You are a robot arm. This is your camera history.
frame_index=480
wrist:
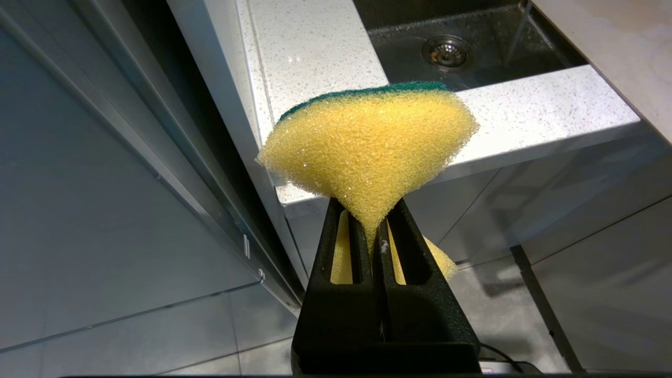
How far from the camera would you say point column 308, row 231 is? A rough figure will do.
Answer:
Approximately 454 millimetres.
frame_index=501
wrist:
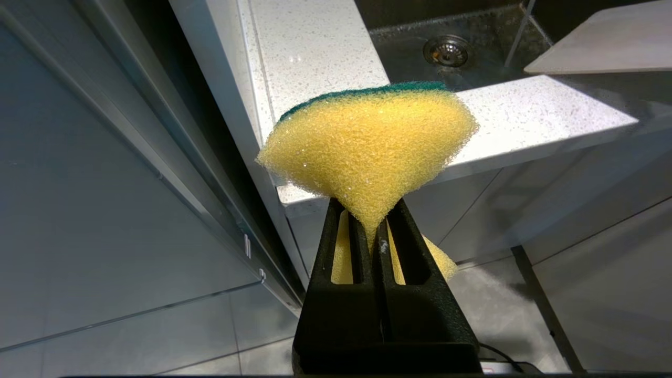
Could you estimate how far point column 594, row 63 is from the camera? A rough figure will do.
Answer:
Approximately 388 millimetres.
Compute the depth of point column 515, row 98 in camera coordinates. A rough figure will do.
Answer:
Approximately 408 millimetres.
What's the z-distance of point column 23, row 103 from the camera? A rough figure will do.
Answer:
Approximately 142 millimetres.
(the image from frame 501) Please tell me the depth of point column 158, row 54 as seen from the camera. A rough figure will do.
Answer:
Approximately 195 millimetres.
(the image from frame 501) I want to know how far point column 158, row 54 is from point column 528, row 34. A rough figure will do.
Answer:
Approximately 832 millimetres.
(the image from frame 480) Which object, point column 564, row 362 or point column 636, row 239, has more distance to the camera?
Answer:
Point column 564, row 362.
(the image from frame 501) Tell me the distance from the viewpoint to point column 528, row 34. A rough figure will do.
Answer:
Approximately 769 millimetres.
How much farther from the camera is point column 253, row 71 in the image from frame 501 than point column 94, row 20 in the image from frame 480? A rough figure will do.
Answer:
231 millimetres.
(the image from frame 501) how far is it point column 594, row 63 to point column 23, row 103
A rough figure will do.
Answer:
Approximately 503 millimetres.
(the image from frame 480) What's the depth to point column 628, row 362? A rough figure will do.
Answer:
Approximately 785 millimetres.
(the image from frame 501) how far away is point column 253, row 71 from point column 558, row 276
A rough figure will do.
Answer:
Approximately 979 millimetres.
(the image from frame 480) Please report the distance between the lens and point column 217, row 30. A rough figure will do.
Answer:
Approximately 193 millimetres.
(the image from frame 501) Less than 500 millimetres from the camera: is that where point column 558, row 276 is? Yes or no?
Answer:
No.
